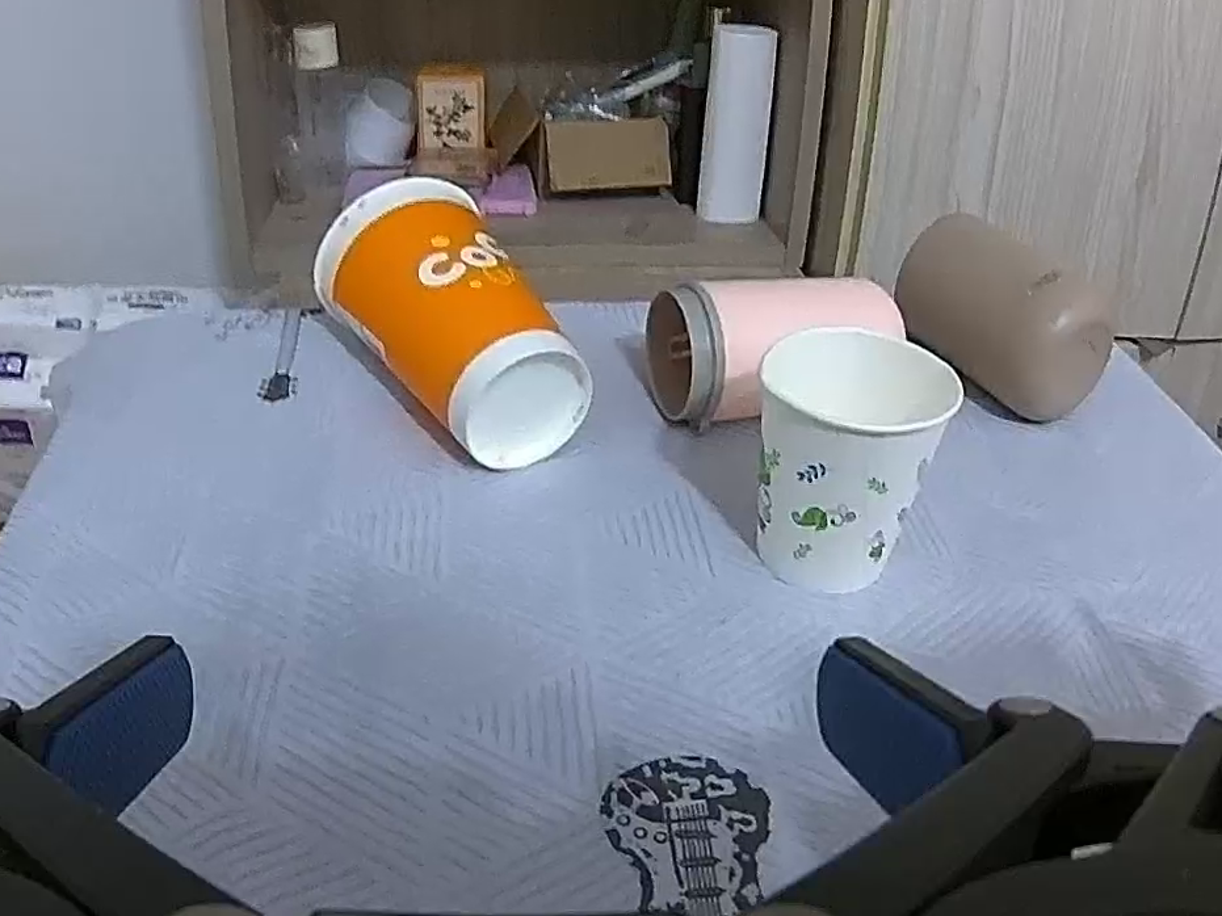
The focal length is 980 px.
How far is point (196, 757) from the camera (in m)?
0.282
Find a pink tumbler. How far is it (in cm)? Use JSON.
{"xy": [704, 332], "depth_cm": 40.7}
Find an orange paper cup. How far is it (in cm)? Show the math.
Location: (412, 268)
Opposite edges: (399, 380), (513, 268)
Apparent size = √((513 − 399)² + (380 − 268)²) = 160 px
Real size ≈ 6.9 cm
Depth = focal length × real size / apparent size = 980 × 6.9 / 160 = 42.3 cm
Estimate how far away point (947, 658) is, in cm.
31.9
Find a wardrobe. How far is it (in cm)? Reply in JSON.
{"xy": [1112, 7], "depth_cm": 63.5}
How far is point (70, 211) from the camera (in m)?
1.152
